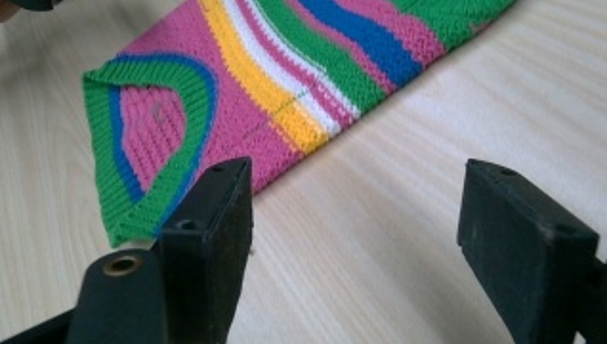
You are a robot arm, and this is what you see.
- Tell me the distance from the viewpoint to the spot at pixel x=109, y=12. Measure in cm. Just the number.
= 33.3
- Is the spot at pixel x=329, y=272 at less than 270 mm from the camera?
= Yes.
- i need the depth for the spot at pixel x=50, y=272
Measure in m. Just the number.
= 0.224
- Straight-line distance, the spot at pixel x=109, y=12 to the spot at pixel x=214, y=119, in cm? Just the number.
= 19.4
